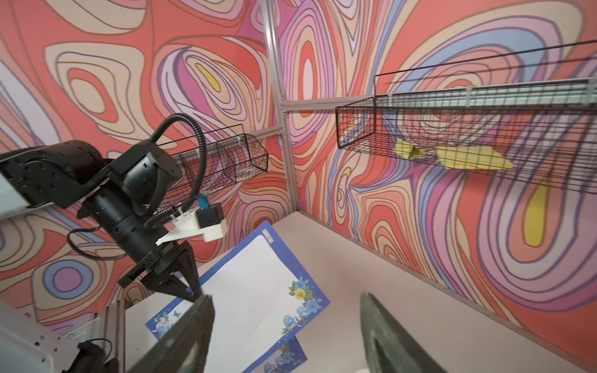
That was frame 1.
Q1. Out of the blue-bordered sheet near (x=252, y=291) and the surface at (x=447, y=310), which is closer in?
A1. The blue-bordered sheet near (x=252, y=291), I think.

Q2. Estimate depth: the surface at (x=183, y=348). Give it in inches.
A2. 3 in or so.

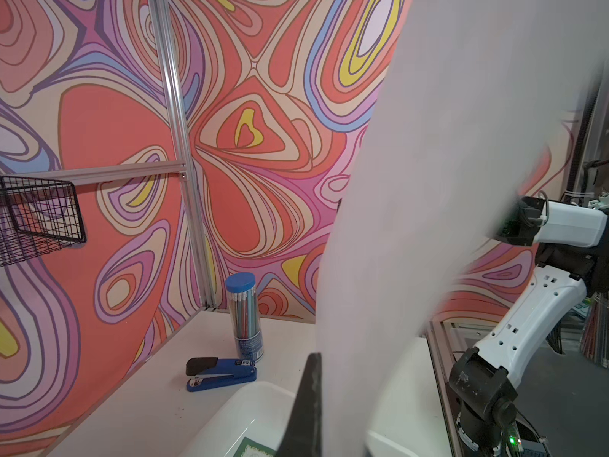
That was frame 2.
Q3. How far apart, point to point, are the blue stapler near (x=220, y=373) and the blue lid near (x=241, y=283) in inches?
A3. Roughly 8 in in a straight line.

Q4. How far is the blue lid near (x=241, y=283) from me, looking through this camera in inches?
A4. I'd estimate 24 in.

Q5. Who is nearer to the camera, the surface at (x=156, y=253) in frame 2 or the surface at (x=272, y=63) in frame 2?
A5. Going with the surface at (x=272, y=63) in frame 2.

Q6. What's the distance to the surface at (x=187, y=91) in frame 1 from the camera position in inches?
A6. The depth is 26 in.

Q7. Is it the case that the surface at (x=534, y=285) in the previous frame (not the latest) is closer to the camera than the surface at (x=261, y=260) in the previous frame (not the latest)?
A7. no

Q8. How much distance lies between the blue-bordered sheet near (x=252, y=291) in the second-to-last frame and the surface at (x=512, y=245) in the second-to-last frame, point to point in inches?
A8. Best guess: 22 in.

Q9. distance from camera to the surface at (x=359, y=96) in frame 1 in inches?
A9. About 23 in.

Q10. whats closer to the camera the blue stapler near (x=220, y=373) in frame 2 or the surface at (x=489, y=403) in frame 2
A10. The surface at (x=489, y=403) in frame 2.

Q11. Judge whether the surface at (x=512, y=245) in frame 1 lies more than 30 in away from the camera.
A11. no

